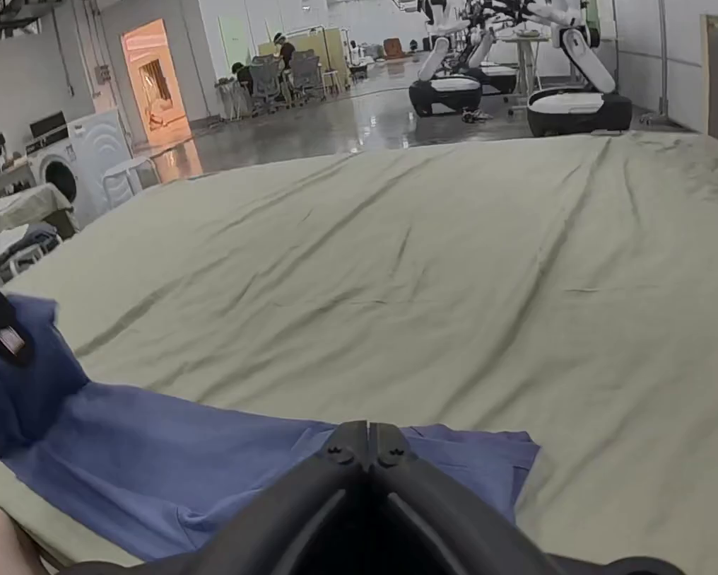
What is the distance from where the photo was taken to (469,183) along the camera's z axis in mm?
791

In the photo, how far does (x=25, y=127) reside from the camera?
5.227 metres

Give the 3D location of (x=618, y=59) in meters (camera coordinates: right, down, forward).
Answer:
(2.724, -2.335, 3.163)

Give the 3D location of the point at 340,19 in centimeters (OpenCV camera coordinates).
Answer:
(-39.4, -533.4, 686.5)

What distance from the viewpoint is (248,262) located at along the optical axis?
2.129ft

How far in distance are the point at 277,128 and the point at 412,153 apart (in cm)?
473.1

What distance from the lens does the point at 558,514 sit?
0.231 metres

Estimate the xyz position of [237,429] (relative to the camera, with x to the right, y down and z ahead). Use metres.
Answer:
(-0.107, 0.126, 0.333)

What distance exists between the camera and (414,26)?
6.719 m

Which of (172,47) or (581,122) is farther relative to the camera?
(172,47)

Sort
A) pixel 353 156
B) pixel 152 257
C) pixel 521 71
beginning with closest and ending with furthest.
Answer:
pixel 152 257, pixel 353 156, pixel 521 71

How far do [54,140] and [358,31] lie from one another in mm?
6615

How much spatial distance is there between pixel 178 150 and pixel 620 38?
6010 millimetres

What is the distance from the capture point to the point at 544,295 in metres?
0.440

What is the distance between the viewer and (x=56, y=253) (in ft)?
3.149

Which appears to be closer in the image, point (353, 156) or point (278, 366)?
point (278, 366)

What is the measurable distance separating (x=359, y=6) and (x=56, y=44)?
621.2 cm

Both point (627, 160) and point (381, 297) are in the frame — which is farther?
point (627, 160)

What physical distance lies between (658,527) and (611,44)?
187.70 inches

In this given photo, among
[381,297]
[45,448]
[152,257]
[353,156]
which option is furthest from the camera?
[353,156]

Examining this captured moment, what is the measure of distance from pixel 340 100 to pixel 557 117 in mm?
4833

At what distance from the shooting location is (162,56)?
21.563ft

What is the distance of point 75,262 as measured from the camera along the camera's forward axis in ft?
2.787
